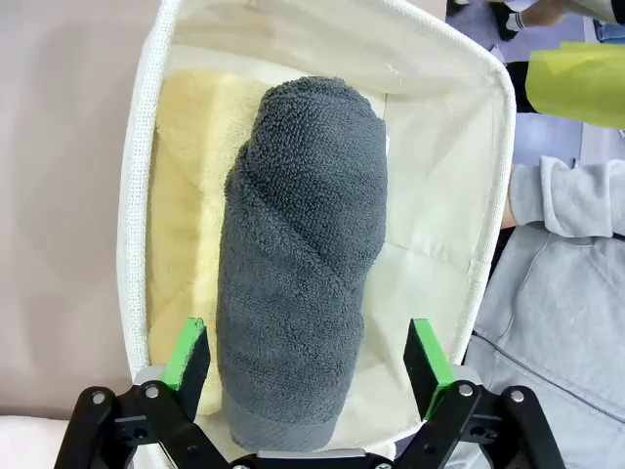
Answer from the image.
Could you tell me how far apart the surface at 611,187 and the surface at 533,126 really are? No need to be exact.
173 centimetres.
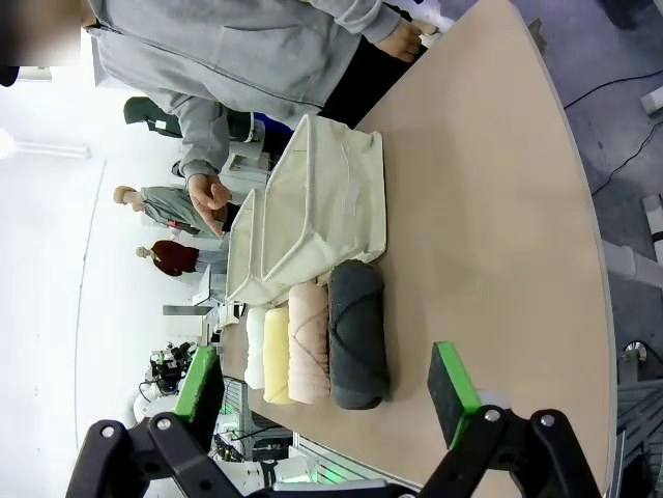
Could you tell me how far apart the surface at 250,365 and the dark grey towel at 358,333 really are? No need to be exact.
56 centimetres.
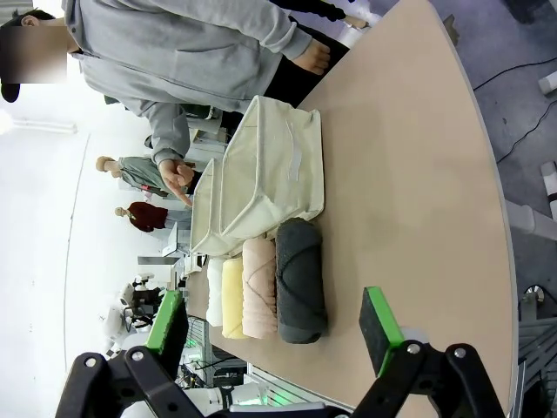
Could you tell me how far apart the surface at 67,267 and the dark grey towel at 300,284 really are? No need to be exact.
501 centimetres.
